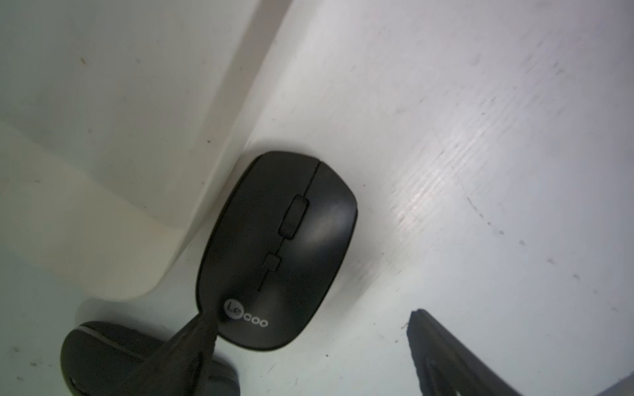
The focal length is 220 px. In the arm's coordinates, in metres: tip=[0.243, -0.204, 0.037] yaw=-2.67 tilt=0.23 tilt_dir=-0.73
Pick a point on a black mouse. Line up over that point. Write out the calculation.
Black mouse: pixel (280, 237)
Where the gripper would land: (315, 307)
Offset right in the image: about -0.015 m
Offset up in the image: about 0.031 m
Image right, in the arm's axes = (cos(yaw), sin(yaw)) = (cos(-2.67), sin(-2.67)) = (-0.891, -0.454)
Image up, in the arm's axes = (-sin(yaw), cos(yaw)) = (0.454, -0.891)
Move = offset right * image right + offset up * image up = -0.015 * (-0.891, -0.454) + 0.031 * (0.454, -0.891) = (0.027, -0.021) m
Target = tip + move = (0.243, -0.204) + (0.027, -0.021) = (0.270, -0.225) m
Length of the move = sqrt(0.027^2 + (-0.021)^2) = 0.034 m
Lined up already (within 0.02 m)? 0.034 >= 0.02, so no
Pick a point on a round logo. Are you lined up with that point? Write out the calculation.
Round logo: pixel (234, 310)
Where the gripper would land: (315, 307)
Offset right in the image: about -0.037 m
Offset up in the image: about -0.001 m
Image right, in the arm's axes = (cos(yaw), sin(yaw)) = (cos(-2.67), sin(-2.67)) = (-0.891, -0.454)
Image up, in the arm's axes = (-sin(yaw), cos(yaw)) = (0.454, -0.891)
Move = offset right * image right + offset up * image up = -0.037 * (-0.891, -0.454) + (-0.001) * (0.454, -0.891) = (0.033, 0.018) m
Target = tip + move = (0.243, -0.204) + (0.033, 0.018) = (0.276, -0.186) m
Length of the move = sqrt(0.033^2 + 0.018^2) = 0.038 m
Lined up (within 0.02 m)? 0.038 >= 0.02, so no
